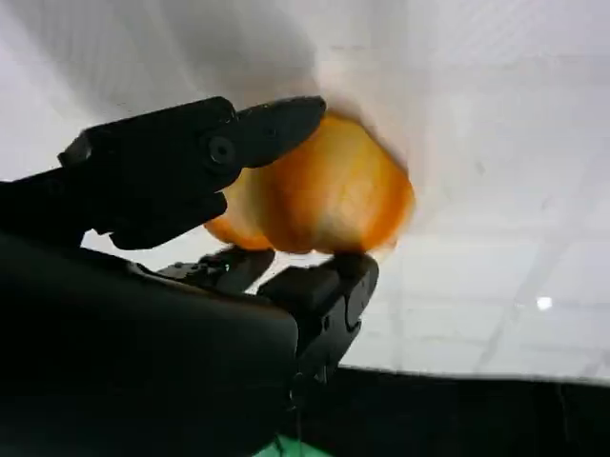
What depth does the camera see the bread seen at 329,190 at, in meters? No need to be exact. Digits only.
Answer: 0.14
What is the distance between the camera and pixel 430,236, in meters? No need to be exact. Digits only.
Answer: 0.22
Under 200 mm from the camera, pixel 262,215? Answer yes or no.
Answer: Yes
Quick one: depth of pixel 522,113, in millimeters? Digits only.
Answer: 144
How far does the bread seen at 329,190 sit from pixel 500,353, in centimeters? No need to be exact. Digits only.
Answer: 32
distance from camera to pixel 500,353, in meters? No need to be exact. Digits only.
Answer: 0.37
